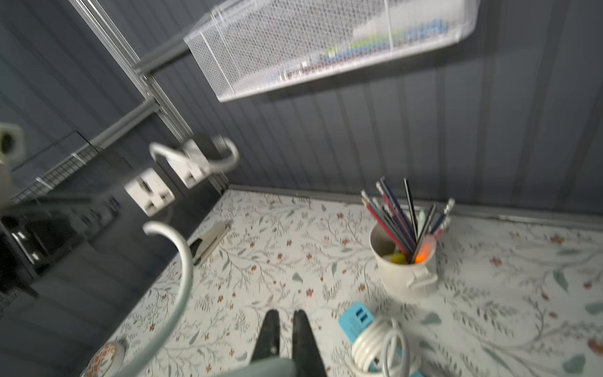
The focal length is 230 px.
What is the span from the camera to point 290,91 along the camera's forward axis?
0.511 meters

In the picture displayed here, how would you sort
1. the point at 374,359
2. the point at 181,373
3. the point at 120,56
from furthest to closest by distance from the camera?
the point at 120,56, the point at 181,373, the point at 374,359

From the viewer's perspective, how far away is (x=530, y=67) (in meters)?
0.317

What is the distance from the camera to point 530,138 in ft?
1.222

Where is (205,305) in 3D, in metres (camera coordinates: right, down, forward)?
(-0.245, 0.274, 0.571)

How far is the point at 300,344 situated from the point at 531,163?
0.497 meters

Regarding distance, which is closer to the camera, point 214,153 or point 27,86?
point 214,153

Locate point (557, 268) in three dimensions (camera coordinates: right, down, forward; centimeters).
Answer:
(37.8, 11.0, 36.6)

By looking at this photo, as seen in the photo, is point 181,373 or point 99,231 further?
point 181,373

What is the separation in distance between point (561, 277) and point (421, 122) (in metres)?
0.291

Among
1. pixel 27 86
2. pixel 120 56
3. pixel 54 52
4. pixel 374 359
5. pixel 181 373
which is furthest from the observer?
pixel 120 56

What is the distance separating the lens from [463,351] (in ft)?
1.124

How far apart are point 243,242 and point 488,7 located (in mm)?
650

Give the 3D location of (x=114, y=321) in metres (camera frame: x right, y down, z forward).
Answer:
(-0.575, 0.382, 0.680)

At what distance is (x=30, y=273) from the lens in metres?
0.196

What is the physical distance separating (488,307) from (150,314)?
76.4 cm

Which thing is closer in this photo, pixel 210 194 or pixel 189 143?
pixel 189 143

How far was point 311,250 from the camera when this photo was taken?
1.839 feet

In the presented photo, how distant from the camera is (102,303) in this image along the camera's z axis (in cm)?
65.2

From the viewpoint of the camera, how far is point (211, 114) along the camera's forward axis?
0.700 meters

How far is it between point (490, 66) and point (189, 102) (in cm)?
71.7

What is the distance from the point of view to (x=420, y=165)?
1.607 ft

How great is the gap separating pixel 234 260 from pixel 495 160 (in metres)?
0.610
